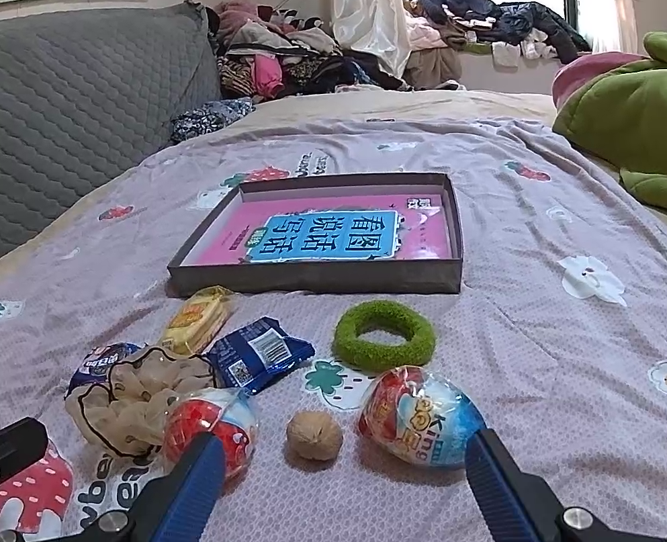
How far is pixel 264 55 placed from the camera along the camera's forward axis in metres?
1.804

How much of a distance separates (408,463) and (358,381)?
83mm

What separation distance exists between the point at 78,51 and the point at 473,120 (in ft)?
3.689

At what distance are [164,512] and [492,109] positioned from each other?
4.368ft

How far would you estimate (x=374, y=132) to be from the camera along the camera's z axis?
87.9 centimetres

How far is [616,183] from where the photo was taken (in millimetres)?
521

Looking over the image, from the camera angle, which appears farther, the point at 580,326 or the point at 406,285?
the point at 406,285

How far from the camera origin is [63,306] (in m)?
0.427

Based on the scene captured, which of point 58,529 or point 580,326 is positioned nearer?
point 58,529

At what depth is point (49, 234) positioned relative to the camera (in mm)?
694

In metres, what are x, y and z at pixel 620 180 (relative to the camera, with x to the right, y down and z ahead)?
(0.491, -0.177, 0.579)

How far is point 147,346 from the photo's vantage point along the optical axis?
33.0 centimetres

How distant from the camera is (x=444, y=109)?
117.7cm

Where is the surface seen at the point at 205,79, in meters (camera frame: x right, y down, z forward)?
(-0.560, -0.856, 1.618)

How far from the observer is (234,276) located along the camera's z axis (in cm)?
40.7

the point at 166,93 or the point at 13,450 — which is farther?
the point at 166,93

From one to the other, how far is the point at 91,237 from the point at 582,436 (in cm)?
70.9

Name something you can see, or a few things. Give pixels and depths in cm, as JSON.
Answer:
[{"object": "bedspread", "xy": [588, 397], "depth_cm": 22.8}]
